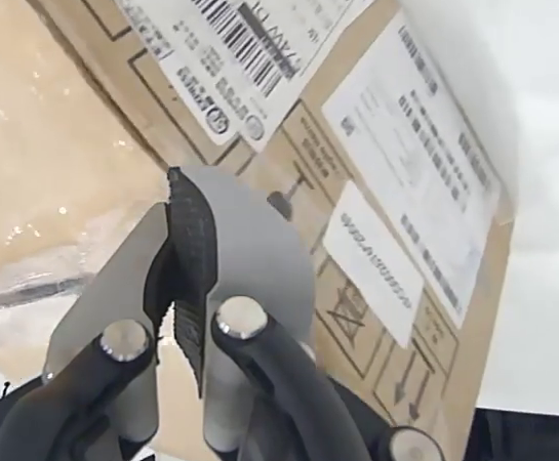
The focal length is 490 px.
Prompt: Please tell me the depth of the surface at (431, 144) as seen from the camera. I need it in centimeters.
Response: Roughly 21 centimeters.

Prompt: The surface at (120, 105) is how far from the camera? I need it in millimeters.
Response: Maybe 111 millimeters.

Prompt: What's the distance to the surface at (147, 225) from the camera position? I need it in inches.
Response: Roughly 4 inches.

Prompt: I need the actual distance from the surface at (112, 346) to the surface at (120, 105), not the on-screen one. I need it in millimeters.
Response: 60 millimeters

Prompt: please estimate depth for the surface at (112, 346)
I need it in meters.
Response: About 0.08 meters.

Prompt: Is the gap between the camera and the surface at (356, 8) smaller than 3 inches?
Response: No

